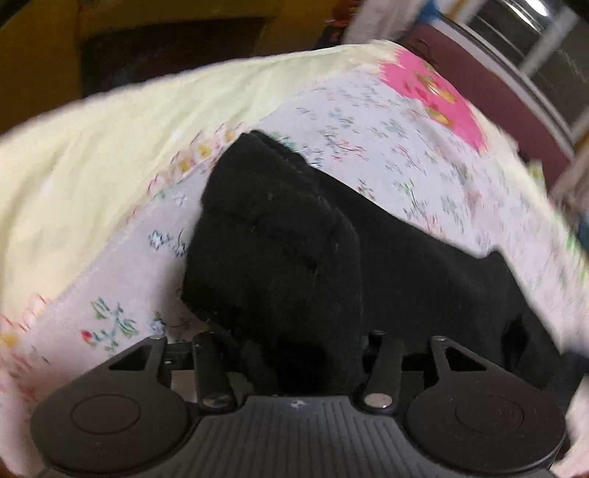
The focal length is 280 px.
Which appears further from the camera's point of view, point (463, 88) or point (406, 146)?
point (463, 88)

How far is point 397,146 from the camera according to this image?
0.969 feet

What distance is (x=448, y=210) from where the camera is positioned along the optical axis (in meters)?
0.270

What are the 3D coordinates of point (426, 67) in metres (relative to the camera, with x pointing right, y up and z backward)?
(0.418, 0.602, -0.658)

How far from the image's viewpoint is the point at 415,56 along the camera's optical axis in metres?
0.653

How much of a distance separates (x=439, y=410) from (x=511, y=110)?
7.099 feet

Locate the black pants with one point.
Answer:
(279,239)

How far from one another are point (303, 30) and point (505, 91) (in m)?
1.535

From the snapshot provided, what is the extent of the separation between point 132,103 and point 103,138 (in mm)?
40

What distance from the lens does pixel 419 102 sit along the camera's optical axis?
1.469ft

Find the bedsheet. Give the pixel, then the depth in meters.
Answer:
[386, 147], 0.282 meters

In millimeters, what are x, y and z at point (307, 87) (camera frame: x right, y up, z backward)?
(12, 188, -270)

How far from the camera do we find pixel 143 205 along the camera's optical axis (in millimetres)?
135

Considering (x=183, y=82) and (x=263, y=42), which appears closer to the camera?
(x=183, y=82)

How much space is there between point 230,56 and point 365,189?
0.957 meters

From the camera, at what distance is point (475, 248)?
25.6 centimetres

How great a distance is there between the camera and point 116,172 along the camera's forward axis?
0.436 ft

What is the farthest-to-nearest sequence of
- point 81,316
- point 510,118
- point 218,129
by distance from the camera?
1. point 510,118
2. point 218,129
3. point 81,316

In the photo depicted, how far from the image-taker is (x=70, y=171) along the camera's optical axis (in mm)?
111
